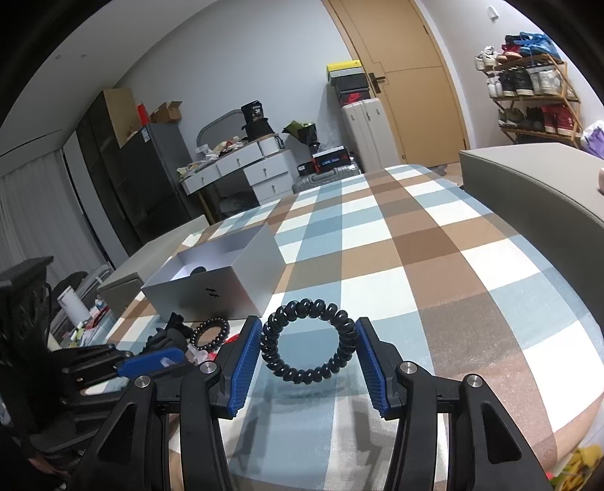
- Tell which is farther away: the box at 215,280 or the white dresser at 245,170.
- The white dresser
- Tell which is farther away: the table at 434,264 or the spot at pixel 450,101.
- The spot at pixel 450,101
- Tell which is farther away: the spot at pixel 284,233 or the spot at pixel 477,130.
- The spot at pixel 477,130
